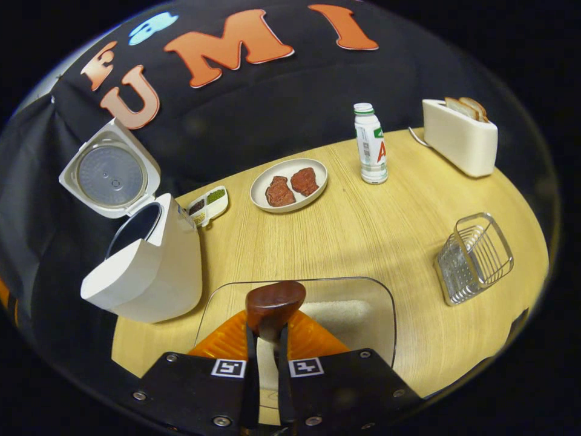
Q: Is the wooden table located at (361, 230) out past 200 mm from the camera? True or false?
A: True.
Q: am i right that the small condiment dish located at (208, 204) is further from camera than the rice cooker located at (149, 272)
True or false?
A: True.
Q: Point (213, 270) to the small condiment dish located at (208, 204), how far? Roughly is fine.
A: 269 mm.
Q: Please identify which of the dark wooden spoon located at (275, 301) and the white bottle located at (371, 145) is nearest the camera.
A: The dark wooden spoon.
